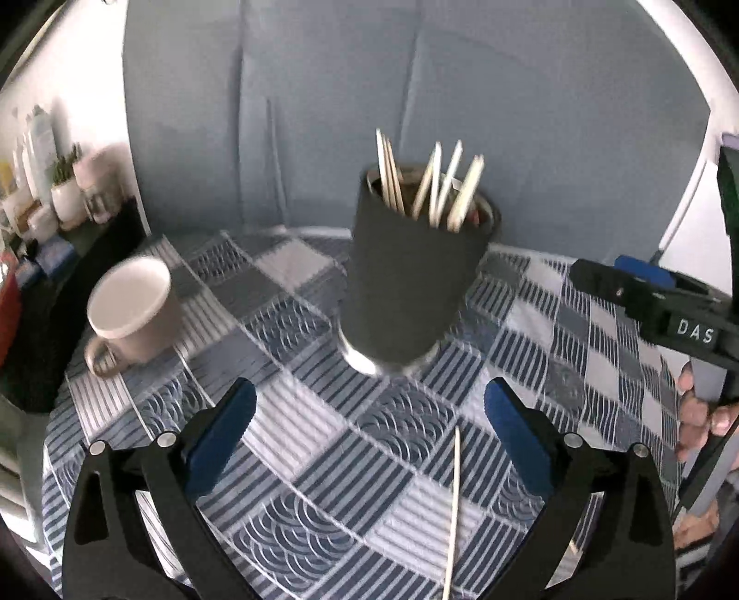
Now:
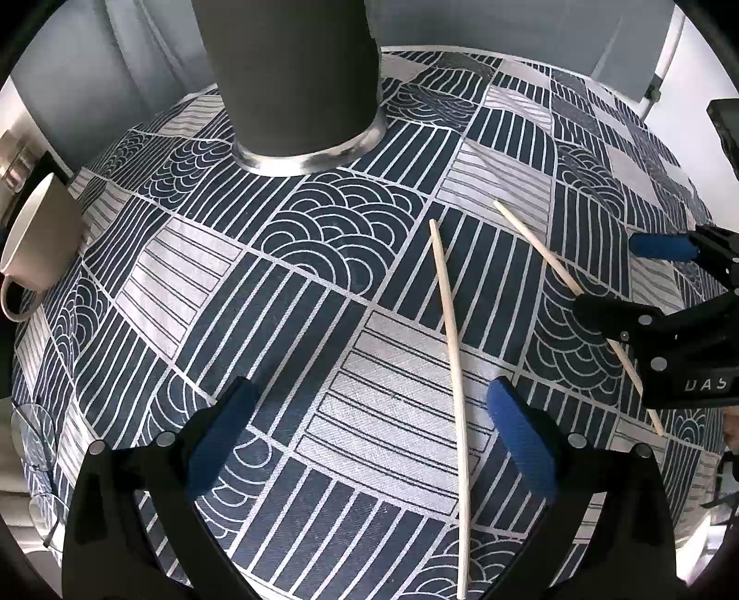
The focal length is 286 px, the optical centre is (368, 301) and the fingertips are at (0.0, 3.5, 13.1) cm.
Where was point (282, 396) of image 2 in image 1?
[364, 512]
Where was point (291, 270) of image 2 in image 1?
[375, 445]
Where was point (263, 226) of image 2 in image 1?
[360, 411]
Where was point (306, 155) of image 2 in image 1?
[388, 362]
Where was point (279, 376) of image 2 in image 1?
[364, 503]
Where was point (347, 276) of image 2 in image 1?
[407, 455]
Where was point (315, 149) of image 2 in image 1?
[394, 359]
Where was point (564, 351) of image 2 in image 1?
[513, 504]
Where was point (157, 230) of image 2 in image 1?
[272, 379]
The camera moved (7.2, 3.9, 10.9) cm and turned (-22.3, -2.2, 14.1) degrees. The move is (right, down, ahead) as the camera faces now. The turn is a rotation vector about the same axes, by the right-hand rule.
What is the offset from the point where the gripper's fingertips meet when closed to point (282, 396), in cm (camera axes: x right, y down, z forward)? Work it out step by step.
In image 1: (364, 512)
Lens distortion: too large to triangulate
Depth by eye ≈ 11.4 cm
Right of the camera ≈ -3.7 cm
Down from the camera ≈ 4.1 cm
From the fingertips = (right, down, depth) - fingertips = (-3.7, 4.1, 11.4) - (0.0, 3.5, 13.1) = (-3.7, 0.6, -1.7) cm
Would closing now pinch that exact spot? maybe
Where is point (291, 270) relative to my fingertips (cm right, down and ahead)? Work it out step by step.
In image 1: (375, 445)
Lens distortion: too large to triangulate
Depth by eye ≈ 13.7 cm
Right of the camera = (x - centre x) · depth / focal length = (291 - 368) · 13.7 / 286 = -3.7 cm
Down from the camera = (y - centre y) · depth / focal length = (270 - 301) · 13.7 / 286 = -1.5 cm
From the fingertips = (right, down, depth) - fingertips = (-3.7, -1.5, 13.7) - (0.0, 3.5, 13.1) = (-3.7, -5.0, 0.6) cm
Would closing now pinch that exact spot? no
